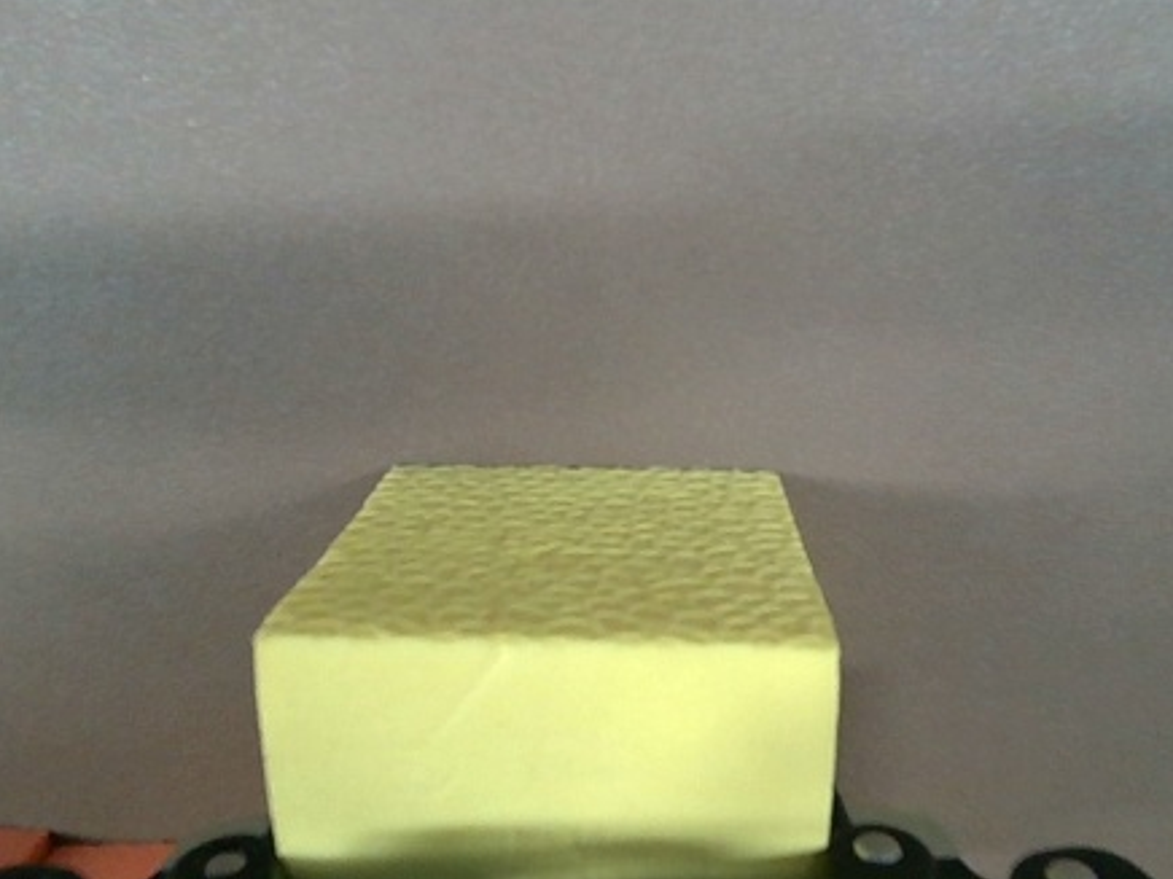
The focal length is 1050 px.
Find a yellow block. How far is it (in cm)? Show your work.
Pixel: (542, 657)
Endpoints: (256, 668), (834, 658)
Size in the image = √((834 − 256)² + (668 − 658)²) = 578 px
Real size ≈ 5.7 cm
Distance = focal length × real size ÷ size in the image = 1050 × 5.7 ÷ 578 = 10.4 cm
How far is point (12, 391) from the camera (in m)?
0.160
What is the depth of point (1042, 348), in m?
0.155
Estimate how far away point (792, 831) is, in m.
0.107
